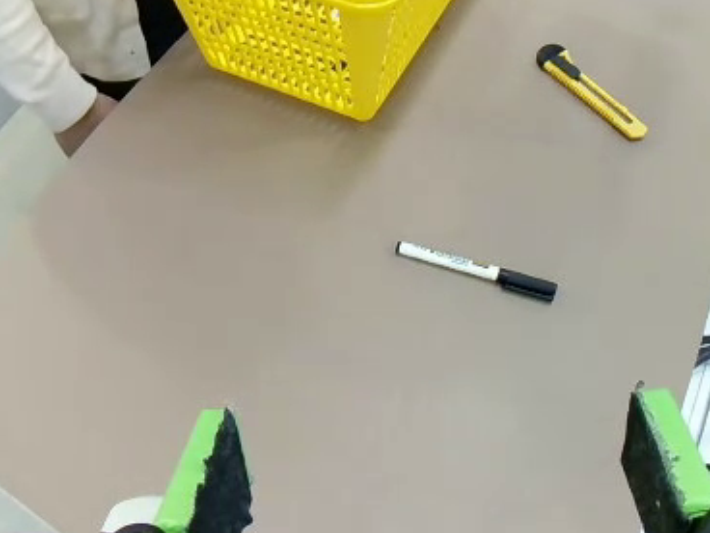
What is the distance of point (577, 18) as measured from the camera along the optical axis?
0.720 meters

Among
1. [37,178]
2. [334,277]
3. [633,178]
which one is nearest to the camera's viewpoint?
[334,277]

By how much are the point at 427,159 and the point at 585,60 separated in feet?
0.725

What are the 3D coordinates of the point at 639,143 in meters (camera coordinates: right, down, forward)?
(0.277, -0.117, 0.634)

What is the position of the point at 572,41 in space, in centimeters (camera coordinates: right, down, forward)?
(23.4, -24.2, 70.3)

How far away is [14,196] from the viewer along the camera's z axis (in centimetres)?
174.2

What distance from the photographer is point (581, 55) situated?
0.692 m

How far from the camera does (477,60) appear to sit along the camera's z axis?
689 mm

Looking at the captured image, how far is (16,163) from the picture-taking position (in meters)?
1.798

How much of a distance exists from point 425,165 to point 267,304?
7.58 inches

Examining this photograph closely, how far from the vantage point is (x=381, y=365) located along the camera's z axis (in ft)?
1.768

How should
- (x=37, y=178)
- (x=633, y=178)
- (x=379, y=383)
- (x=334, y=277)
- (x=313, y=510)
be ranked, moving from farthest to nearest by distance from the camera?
1. (x=37, y=178)
2. (x=633, y=178)
3. (x=334, y=277)
4. (x=379, y=383)
5. (x=313, y=510)

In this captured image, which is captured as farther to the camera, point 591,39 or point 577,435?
point 591,39

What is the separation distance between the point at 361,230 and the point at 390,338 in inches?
4.02

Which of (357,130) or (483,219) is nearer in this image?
(483,219)

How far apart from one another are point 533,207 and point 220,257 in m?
0.276

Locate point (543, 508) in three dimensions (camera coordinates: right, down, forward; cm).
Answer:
(13.4, 18.0, 47.9)

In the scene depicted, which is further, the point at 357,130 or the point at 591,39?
the point at 591,39

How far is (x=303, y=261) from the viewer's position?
1.918 feet

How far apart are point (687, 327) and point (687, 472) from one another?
0.491 metres

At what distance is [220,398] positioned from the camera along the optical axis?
0.528 m

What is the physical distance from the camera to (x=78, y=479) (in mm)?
498

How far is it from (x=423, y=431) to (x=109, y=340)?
0.264 meters
